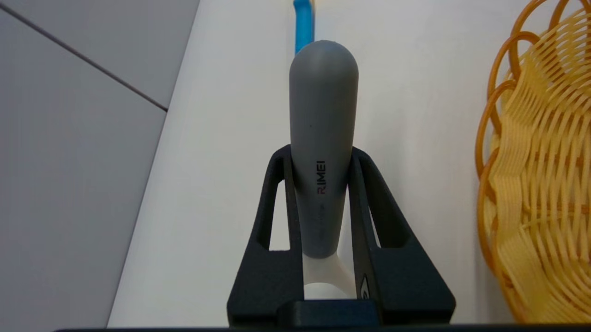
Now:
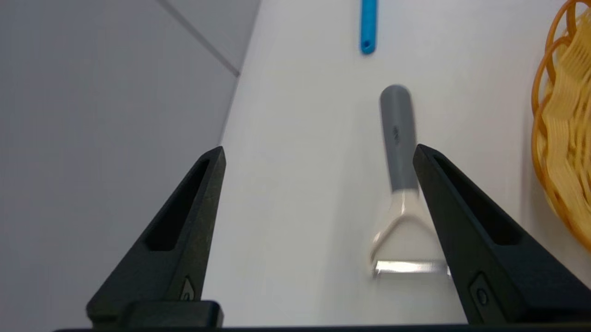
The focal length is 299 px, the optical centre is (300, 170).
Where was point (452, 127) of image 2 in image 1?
[397, 174]
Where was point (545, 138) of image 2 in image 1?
[493, 204]
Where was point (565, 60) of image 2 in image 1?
[512, 106]
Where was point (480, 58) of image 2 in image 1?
[425, 93]
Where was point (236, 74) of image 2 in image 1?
[164, 108]
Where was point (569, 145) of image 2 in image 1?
[523, 207]
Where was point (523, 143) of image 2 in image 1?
[474, 194]
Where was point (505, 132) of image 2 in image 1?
[455, 180]
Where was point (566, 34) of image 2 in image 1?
[510, 76]
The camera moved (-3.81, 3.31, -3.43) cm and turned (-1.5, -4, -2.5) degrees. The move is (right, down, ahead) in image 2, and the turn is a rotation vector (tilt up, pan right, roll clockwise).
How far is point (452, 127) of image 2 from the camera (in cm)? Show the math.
Match in image 1: (397, 174)
Lens distortion: small
Without the rotation = (397, 174) rotated by (1.5, 4, 2.5) degrees = (421, 171)
Disparity in y = 171 - 127 = 44 px
Pixels from centre = 171 - 170 = 1 px
Depth = (focal length * move down - pixels from centre * move ahead) / disparity = (299 * 3.31 - 1 * (-3.43)) / 44 = (989.69 - (-3.43)) / 44 = 993.12 / 44 = 22.6 cm
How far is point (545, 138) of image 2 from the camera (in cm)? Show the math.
Match in image 1: (493, 204)
Lens distortion: small
Without the rotation = (493, 204) rotated by (1.5, 4, 2.5) degrees = (522, 207)
Disparity in y = 207 - 138 = 69 px
Pixels from centre = 207 - 170 = 37 px
Depth = (focal length * move down - pixels from centre * move ahead) / disparity = (299 * 3.31 - 37 * (-3.43)) / 69 = (989.69 - (-126.91)) / 69 = 1116.6 / 69 = 16.2 cm
